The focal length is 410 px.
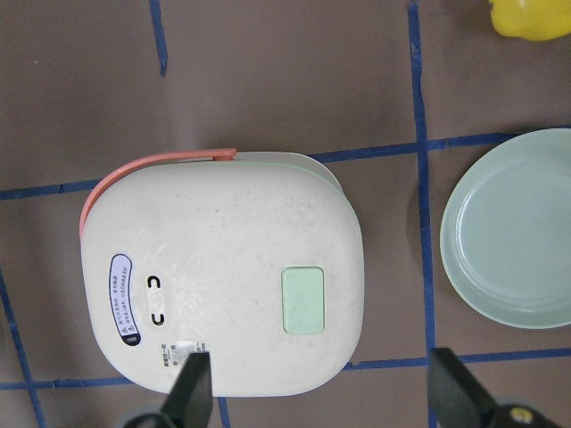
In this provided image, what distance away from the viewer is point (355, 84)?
0.399m

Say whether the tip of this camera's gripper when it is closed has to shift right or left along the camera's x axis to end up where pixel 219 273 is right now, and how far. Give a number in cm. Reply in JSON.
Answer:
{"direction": "left", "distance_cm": 5.5}

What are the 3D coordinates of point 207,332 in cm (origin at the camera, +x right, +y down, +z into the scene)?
(-5.3, 7.8, 26.4)

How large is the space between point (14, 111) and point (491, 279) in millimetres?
526

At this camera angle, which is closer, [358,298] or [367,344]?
[358,298]

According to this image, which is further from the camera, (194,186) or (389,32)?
(389,32)

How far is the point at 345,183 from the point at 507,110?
6.61 inches

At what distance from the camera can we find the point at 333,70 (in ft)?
1.306

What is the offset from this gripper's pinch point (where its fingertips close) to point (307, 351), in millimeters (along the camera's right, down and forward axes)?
(0, 30, 105)

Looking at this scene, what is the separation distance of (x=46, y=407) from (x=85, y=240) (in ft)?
1.250

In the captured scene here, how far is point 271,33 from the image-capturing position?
1.296 ft

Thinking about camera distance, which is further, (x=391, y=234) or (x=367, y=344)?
(x=367, y=344)

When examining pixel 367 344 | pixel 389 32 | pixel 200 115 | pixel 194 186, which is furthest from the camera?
pixel 367 344

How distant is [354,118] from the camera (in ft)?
1.332

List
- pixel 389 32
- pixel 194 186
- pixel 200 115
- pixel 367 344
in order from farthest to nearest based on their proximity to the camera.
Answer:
pixel 367 344 > pixel 200 115 > pixel 389 32 > pixel 194 186

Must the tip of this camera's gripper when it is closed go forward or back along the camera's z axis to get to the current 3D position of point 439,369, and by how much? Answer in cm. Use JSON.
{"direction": "back", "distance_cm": 2.0}

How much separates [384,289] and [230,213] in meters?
0.253

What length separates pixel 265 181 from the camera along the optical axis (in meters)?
0.250

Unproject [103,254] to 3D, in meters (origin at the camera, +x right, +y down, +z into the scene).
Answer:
(-0.118, 0.027, 0.260)

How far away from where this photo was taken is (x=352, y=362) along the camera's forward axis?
1.534ft

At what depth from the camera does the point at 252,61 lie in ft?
1.318

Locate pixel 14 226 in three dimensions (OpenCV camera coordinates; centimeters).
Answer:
(-31.1, 1.7, 46.2)

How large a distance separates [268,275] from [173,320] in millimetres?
70

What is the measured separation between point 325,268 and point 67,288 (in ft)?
1.182

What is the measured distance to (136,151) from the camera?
431mm

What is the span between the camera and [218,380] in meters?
0.274

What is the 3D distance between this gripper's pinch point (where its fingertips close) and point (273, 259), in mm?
99
